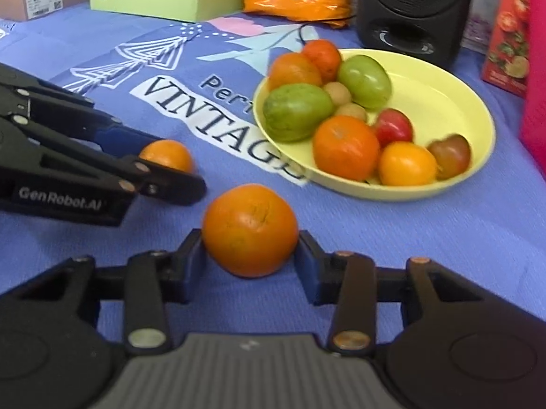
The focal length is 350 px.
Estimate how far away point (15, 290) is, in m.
0.063
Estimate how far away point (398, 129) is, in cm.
20.2
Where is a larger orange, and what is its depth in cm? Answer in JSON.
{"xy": [250, 230], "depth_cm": 11.7}
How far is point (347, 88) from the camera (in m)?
0.254
